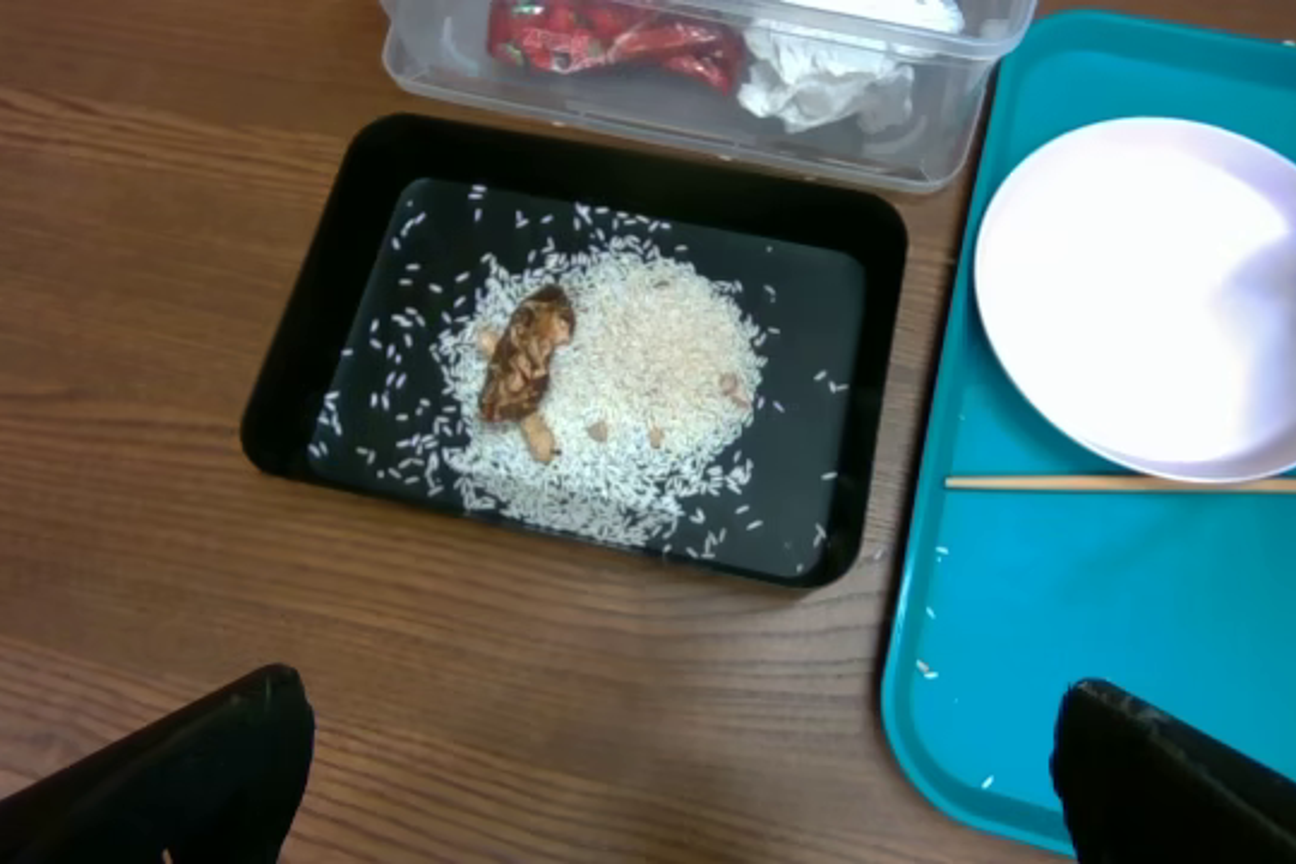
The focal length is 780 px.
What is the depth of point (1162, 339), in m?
0.367
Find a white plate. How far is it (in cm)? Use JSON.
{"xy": [1182, 279], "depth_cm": 37.7}
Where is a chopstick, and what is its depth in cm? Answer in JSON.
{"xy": [1059, 481], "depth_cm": 35.4}
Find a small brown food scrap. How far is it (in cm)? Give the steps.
Pixel: (543, 322)
Endpoints: (498, 420), (558, 286)
Size in pixels = √((558 − 498)² + (420 − 286)²) = 147 px
Physical size ≈ 7.0 cm
Depth = focal length × physical size ÷ size in pixels = 780 × 7.0 ÷ 147 = 37.1 cm
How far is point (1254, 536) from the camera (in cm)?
34.6
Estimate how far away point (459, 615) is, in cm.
34.7
